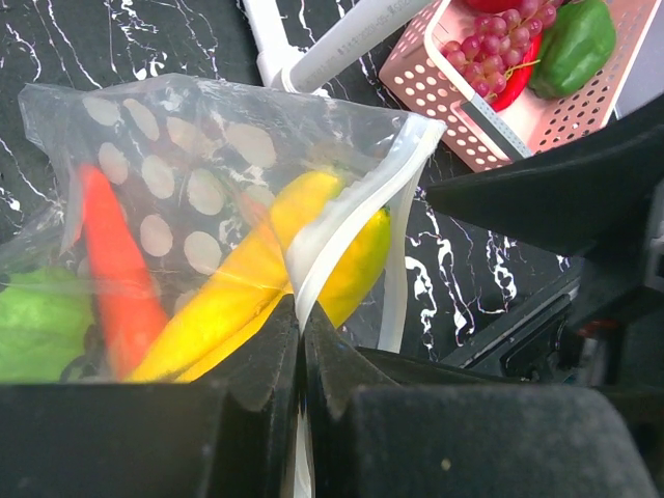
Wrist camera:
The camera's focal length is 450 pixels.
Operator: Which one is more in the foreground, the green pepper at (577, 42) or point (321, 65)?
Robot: Point (321, 65)
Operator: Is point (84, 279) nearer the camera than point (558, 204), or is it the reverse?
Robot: Point (558, 204)
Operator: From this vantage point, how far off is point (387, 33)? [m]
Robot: 0.255 meters
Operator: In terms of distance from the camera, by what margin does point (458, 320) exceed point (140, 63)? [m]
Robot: 0.137 meters
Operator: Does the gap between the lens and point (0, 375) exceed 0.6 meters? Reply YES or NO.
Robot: NO
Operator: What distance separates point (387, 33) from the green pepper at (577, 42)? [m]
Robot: 0.319 meters
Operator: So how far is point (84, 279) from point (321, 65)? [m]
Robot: 0.213 meters
